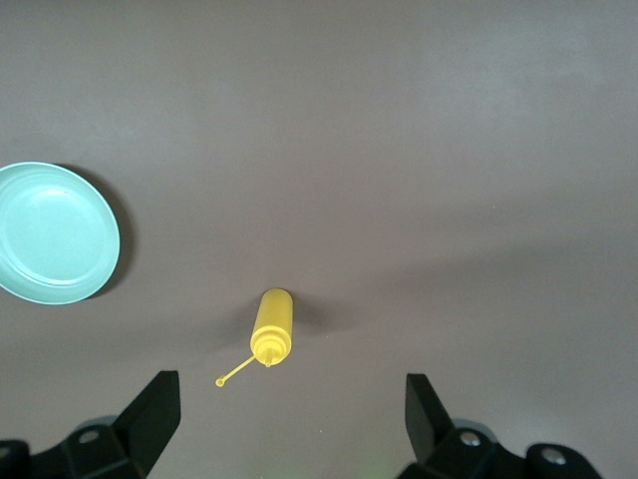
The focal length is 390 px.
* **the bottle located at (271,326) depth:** 44.8 centimeters
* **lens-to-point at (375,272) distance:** 57.7 centimeters
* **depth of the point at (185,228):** 55.2 centimeters
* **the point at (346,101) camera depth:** 52.2 centimeters
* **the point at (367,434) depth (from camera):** 64.1 centimeters
